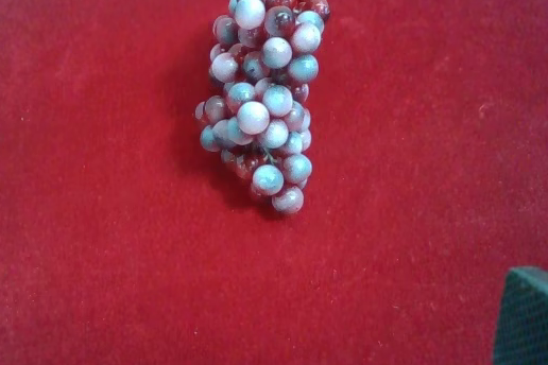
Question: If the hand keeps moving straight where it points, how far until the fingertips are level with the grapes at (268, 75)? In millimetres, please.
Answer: 285

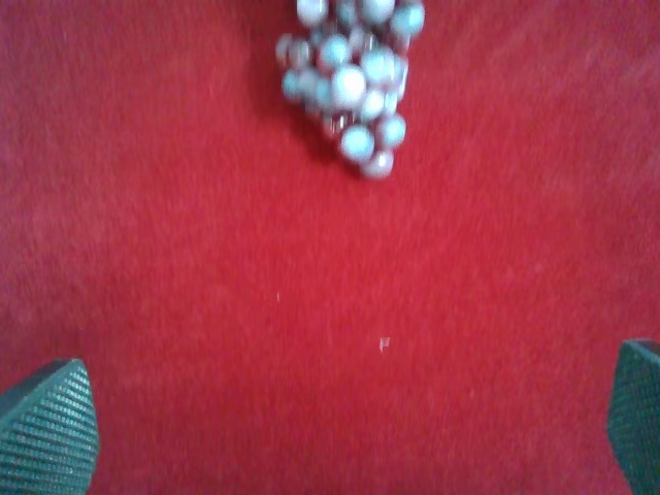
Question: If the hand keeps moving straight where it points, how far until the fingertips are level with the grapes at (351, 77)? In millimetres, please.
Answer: 215

